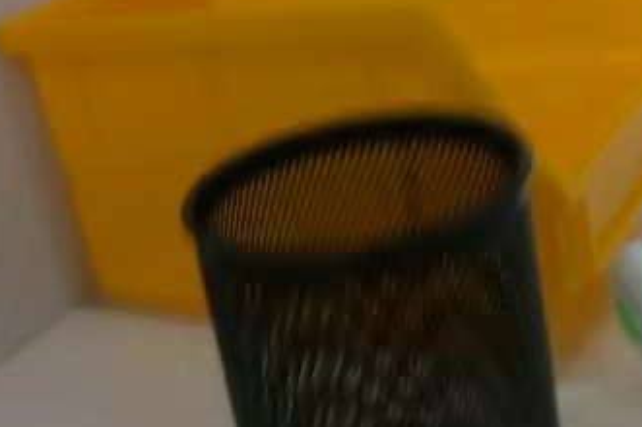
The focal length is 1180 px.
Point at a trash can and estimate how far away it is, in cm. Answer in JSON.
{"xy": [365, 245], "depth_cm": 23.5}
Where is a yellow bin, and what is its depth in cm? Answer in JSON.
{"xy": [516, 12], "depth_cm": 45.0}
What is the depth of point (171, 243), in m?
0.444
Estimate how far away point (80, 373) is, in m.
0.427
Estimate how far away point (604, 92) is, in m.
0.438
